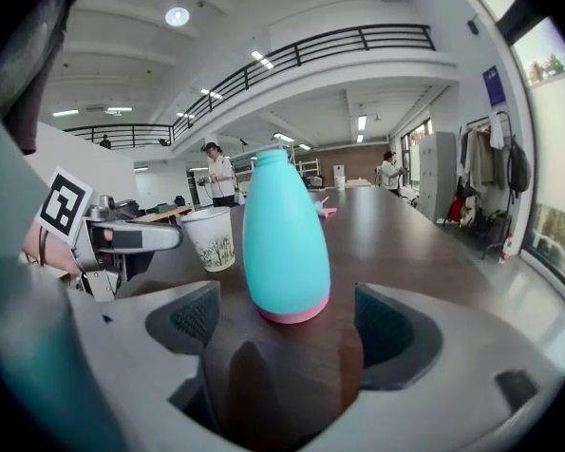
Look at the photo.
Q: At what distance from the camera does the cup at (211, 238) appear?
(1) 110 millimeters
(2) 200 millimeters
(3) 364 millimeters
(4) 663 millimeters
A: (2)
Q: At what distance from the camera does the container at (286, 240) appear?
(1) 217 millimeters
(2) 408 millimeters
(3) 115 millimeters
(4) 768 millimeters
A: (3)
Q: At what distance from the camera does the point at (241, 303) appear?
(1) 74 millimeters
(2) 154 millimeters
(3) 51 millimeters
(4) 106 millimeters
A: (2)
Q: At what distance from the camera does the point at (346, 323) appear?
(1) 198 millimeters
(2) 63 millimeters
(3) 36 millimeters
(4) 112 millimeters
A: (4)
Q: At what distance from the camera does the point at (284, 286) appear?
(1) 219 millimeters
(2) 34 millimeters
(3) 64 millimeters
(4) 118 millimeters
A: (4)
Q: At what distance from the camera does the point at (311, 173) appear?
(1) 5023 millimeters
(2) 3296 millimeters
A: (1)
